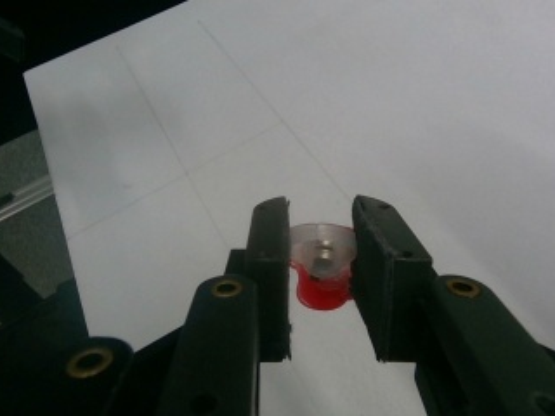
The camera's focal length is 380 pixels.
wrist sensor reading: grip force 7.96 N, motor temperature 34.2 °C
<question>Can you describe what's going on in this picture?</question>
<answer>A black two-fingered gripper has a small red and clear plastic object between its jaws, above a white surface marked with faint lines.</answer>
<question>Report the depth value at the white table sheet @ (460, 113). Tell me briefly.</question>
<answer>In camera coordinates, the white table sheet @ (460, 113) has a depth of 0.292 meters.</answer>
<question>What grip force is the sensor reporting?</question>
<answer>7.96 N</answer>
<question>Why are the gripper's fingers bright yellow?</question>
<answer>The gripper's fingers are actually black, not yellow.</answer>
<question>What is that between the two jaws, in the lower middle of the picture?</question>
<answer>A small red and clear plastic piece with a metallic center</answer>
